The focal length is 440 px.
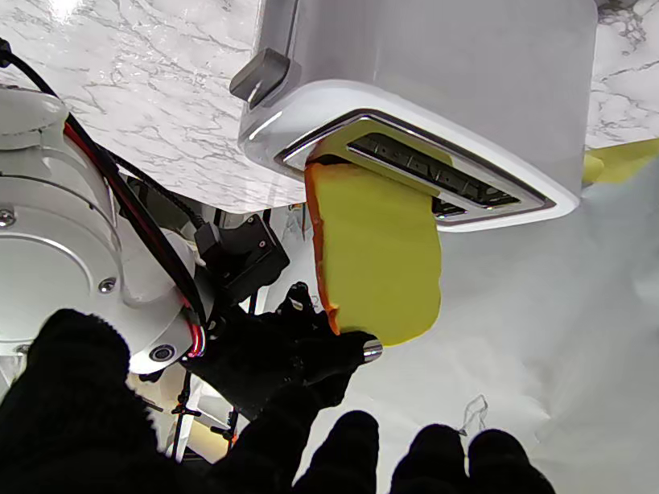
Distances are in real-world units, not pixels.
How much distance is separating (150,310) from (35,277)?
62 mm

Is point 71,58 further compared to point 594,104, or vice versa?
point 71,58

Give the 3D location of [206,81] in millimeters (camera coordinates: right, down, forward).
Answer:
(-147, -197, 521)

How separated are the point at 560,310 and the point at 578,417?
0.18 meters

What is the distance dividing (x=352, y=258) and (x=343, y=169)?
63mm

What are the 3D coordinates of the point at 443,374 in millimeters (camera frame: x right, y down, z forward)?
(222, 249, 862)

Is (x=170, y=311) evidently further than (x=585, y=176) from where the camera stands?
No

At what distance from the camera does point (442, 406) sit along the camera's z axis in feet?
2.81

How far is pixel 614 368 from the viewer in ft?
2.42

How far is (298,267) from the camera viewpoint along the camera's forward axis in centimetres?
110.3

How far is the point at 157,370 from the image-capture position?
24.9cm

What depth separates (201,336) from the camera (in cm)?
23.6

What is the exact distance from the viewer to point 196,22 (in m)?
0.42

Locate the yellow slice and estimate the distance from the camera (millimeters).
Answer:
[374, 257], 320 millimeters

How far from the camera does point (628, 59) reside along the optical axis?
0.39m

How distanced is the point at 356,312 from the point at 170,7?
0.33 m

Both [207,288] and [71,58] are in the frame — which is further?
[71,58]

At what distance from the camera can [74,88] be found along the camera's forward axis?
0.58 meters
